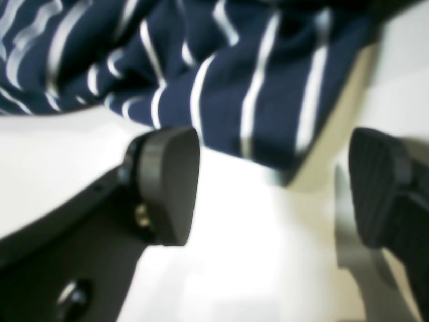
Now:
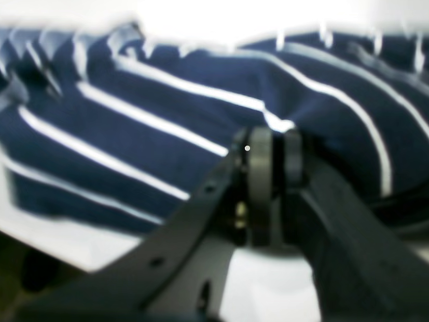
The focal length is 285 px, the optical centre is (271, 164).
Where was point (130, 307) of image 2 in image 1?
on the gripper
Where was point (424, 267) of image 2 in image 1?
on the gripper
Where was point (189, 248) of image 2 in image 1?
on the gripper
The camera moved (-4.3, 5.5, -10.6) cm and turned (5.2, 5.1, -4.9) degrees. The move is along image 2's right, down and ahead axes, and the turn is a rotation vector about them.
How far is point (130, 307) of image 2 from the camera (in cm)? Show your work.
Match in image 1: it moves with the camera, so can't triangulate
Depth: about 4.7 cm
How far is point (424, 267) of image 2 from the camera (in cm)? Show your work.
Match in image 1: it moves with the camera, so can't triangulate
Depth: about 5.6 cm
